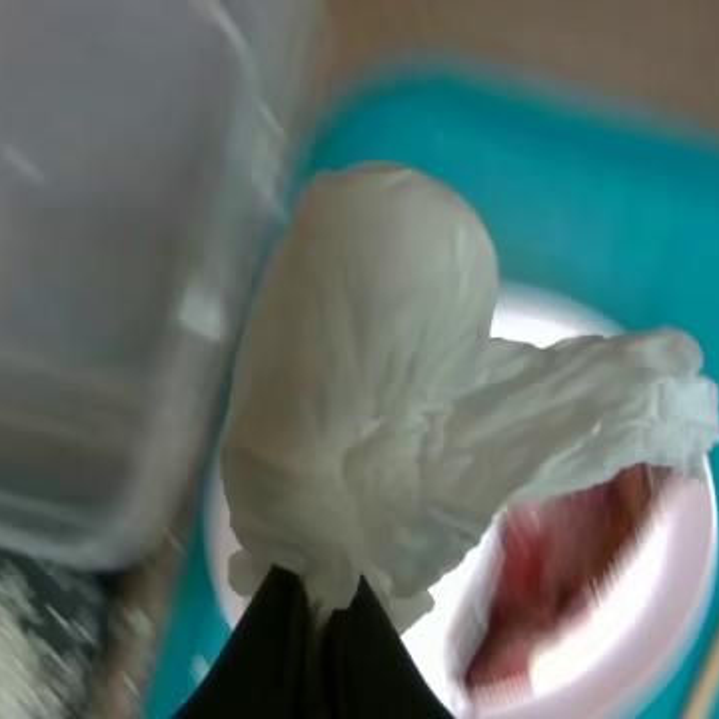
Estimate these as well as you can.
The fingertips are 16.2 centimetres off the work surface.
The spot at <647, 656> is 1.6 centimetres above the work surface.
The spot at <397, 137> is 0.0 centimetres above the work surface.
